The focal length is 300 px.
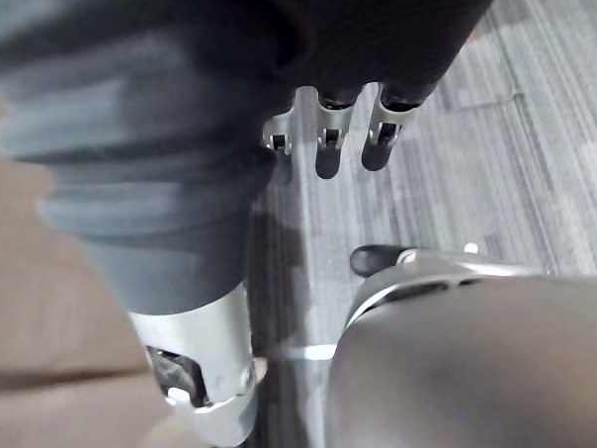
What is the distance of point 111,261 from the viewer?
67mm

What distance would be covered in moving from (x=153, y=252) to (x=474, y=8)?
0.293 ft

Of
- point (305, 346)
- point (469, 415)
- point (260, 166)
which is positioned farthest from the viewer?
point (305, 346)

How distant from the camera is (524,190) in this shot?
1.939ft

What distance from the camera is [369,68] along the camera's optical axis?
2.93 inches

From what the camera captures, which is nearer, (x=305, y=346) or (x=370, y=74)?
(x=370, y=74)

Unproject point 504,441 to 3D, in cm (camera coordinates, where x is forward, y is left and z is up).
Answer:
(7.4, -5.2, -5.5)

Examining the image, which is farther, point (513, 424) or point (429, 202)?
point (429, 202)

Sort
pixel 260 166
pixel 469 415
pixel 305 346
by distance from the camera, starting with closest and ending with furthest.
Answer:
1. pixel 260 166
2. pixel 469 415
3. pixel 305 346

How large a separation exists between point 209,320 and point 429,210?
600 mm

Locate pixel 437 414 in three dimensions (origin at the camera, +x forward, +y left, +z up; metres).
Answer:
(0.089, -0.042, -0.058)

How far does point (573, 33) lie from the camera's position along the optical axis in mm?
660

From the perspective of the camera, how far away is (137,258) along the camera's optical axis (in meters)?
0.065

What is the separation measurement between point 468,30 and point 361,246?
0.542 metres

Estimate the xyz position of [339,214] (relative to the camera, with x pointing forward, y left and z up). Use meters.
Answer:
(0.632, -0.086, 0.020)

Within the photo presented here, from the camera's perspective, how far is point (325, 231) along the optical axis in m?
0.627

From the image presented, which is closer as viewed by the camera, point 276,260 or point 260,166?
point 260,166

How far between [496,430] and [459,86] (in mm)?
743

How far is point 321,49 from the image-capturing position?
0.059m

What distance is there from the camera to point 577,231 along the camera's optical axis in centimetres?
56.0

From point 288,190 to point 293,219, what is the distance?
2.66 inches

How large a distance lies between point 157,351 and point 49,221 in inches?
1.77

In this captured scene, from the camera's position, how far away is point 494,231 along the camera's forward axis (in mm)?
580
